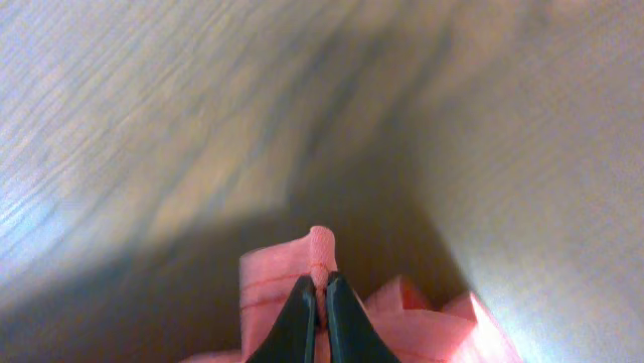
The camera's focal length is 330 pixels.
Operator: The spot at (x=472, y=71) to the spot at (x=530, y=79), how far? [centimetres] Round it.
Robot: About 2 cm.
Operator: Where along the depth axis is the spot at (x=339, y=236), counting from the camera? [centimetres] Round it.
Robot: About 14 cm.
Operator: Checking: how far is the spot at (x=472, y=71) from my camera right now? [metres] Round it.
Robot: About 0.13 m.
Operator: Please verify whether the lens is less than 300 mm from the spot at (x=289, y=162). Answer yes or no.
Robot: Yes.
